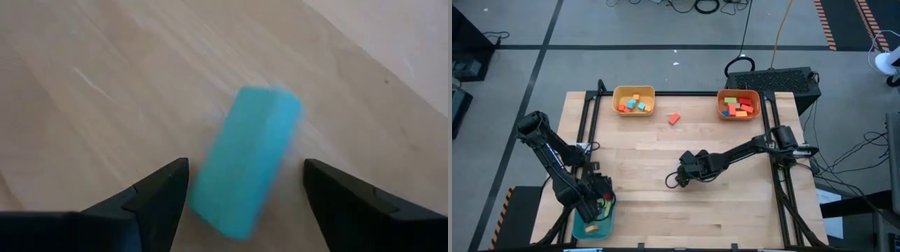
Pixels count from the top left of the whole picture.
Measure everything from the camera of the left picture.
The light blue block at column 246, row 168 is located 1.5 cm from the end effector's fingertips.
